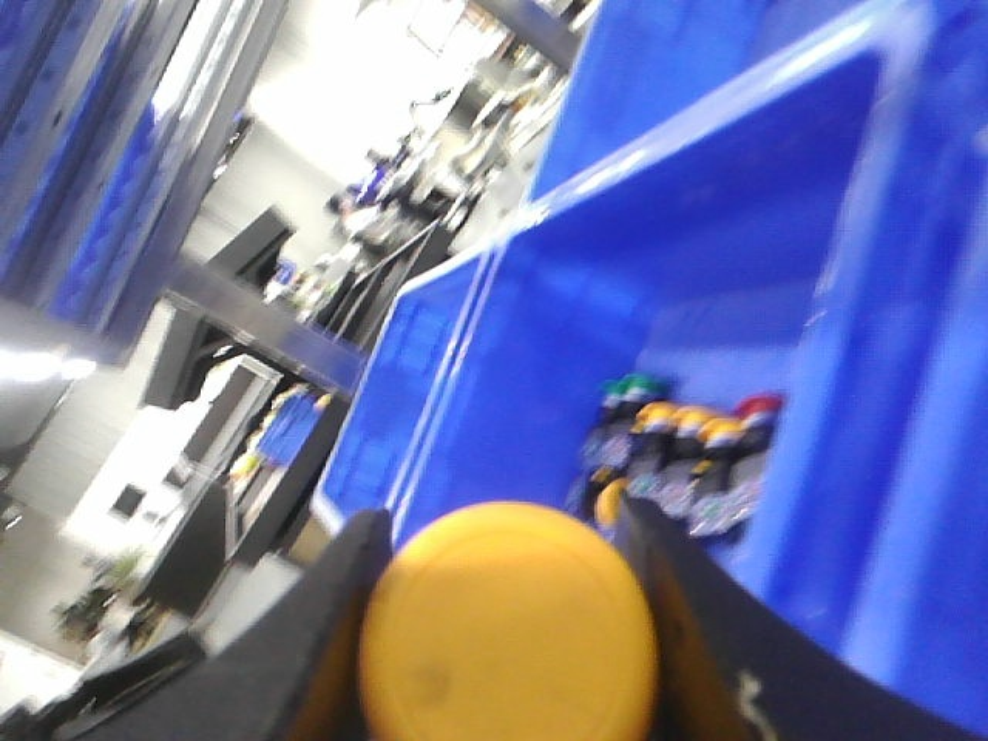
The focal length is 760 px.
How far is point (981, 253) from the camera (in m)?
0.22
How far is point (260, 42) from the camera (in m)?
1.03
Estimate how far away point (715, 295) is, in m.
0.61
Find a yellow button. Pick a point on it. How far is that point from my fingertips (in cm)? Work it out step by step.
Where the fingertips would meet: at (508, 561), depth ≈ 11.7 cm
Yellow button: at (510, 632), depth ≈ 9.5 cm
Forward = object depth − fingertip depth = 9.5 − 11.7 = -2.2 cm
Right of the fingertips ≈ 0.0 cm
Down from the fingertips ≈ 0.3 cm
Total distance = √(forward² + right² + down²) = √((-2.2)² + 0.0² + 0.3²) = 2.2 cm
